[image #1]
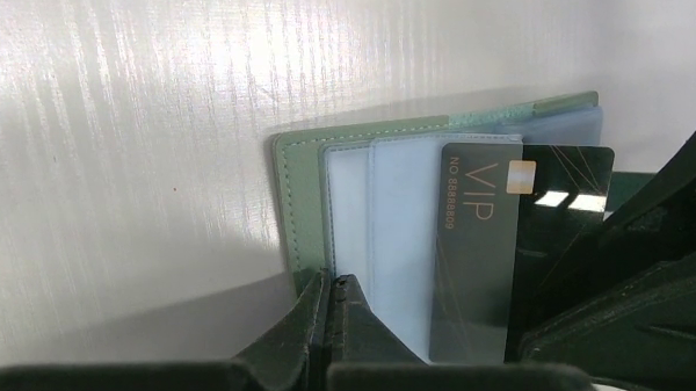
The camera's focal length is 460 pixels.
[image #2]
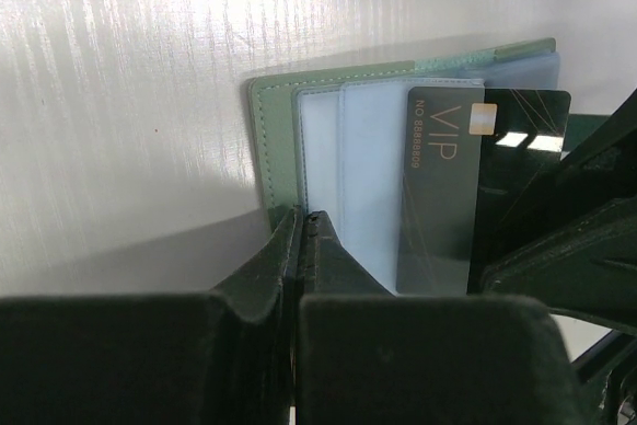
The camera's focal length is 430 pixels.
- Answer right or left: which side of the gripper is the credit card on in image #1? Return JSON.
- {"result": "right"}
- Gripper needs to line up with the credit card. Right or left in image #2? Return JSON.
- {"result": "right"}
